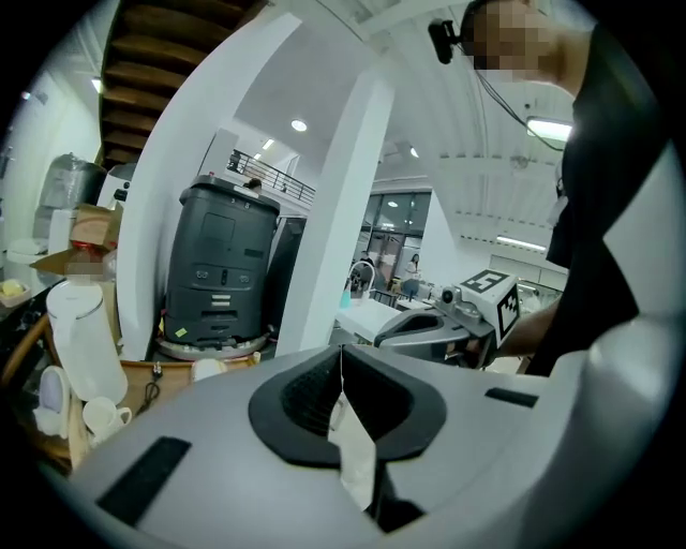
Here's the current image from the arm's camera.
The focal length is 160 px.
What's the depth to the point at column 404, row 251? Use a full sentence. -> The point at column 404, row 251 lies at roughly 630.9 cm from the camera.
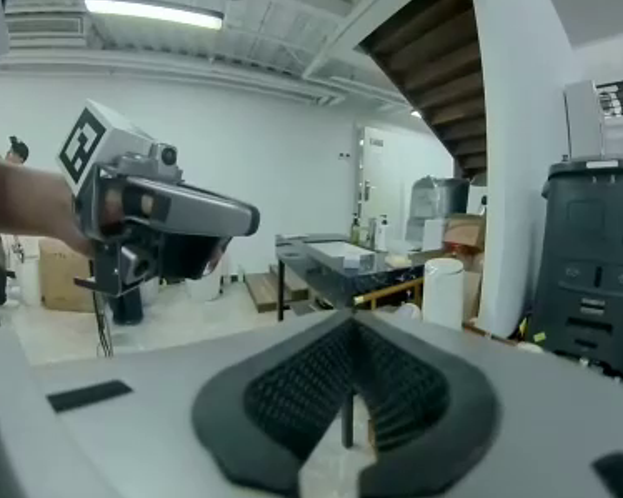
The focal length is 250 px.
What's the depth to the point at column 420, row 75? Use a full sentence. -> The point at column 420, row 75 lies at roughly 194.9 cm from the camera.
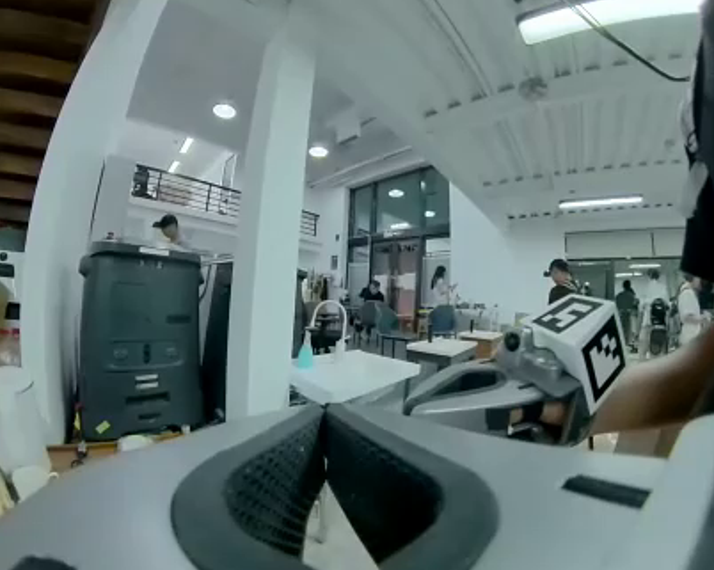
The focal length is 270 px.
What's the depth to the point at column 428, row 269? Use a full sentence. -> The point at column 428, row 269 lies at roughly 631.7 cm from the camera.
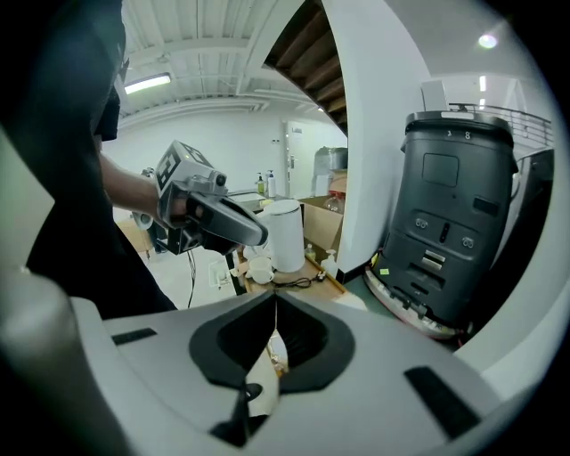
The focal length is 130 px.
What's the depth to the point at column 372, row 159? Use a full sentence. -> The point at column 372, row 159 lies at roughly 57.8 cm from the camera.
